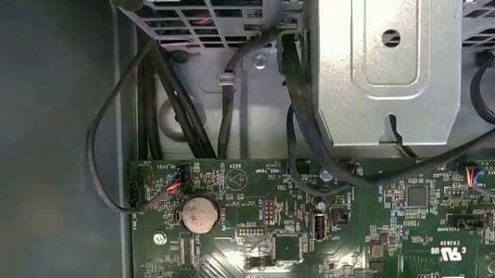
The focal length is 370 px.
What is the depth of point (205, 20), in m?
0.159
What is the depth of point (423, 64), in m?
0.123
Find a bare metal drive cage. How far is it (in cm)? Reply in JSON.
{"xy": [390, 56], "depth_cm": 12.3}
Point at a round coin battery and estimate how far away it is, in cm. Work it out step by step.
Location: (197, 213)
Endpoints: (186, 227), (214, 199)
Size in pixels = sqrt((214 - 186)^2 + (227 - 199)^2) = 40 px
Physical size: about 2.2 cm
Distance from the camera = focal length * physical size / size in pixels = 370 * 2.2 / 40 = 20.4 cm
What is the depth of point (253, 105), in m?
0.220
